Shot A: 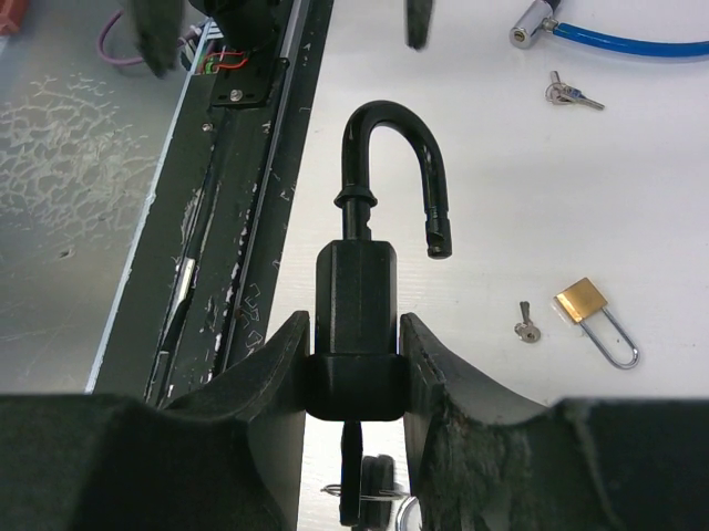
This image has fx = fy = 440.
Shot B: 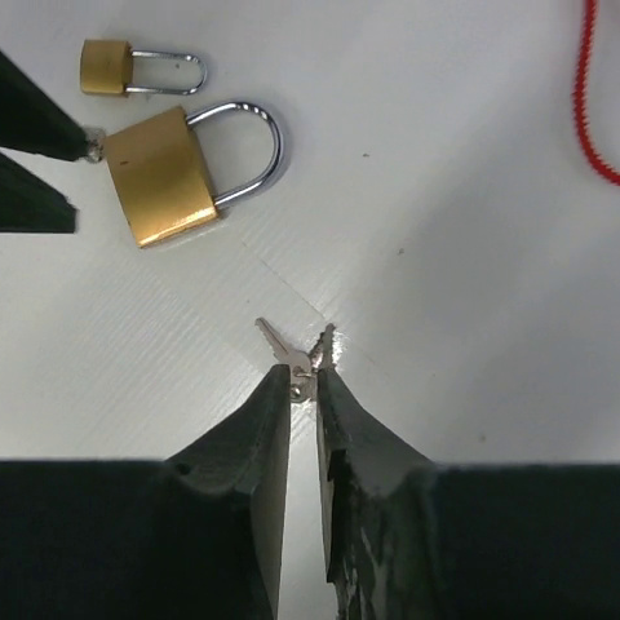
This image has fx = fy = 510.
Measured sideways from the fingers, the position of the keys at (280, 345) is 1.4 centimeters to the left.
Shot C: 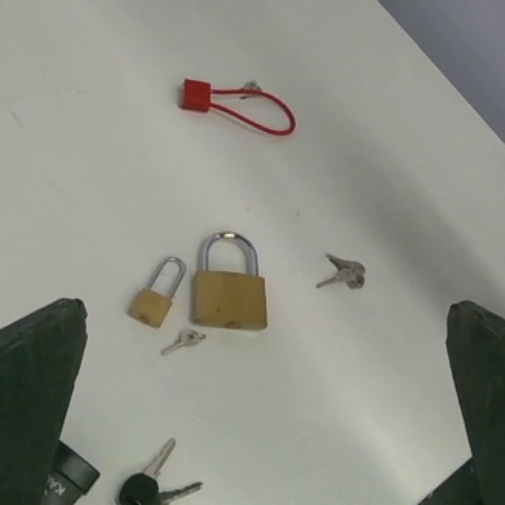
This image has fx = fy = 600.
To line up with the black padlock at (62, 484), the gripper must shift left.
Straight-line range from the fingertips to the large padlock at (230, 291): 40.2 centimeters.
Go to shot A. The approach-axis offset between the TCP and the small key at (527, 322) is 11.0 centimeters.
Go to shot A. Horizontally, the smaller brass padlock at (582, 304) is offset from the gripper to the right.
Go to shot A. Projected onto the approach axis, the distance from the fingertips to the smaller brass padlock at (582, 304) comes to 11.3 centimeters.
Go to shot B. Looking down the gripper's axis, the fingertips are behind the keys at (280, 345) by 9.1 centimeters.
